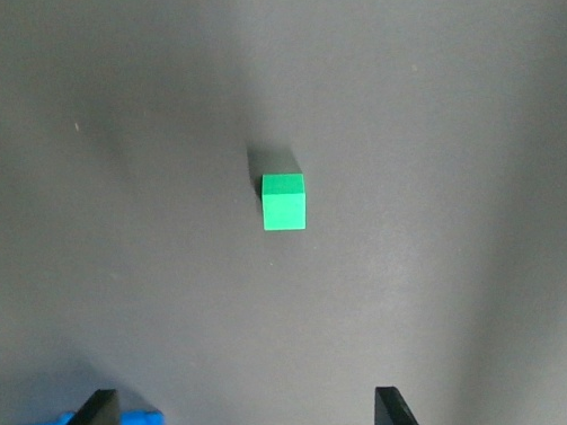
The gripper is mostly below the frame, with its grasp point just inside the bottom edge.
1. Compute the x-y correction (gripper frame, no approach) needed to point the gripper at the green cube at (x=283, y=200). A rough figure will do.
2 cm right; 9 cm up.
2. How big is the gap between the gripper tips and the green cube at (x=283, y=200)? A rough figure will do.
About 22 cm.
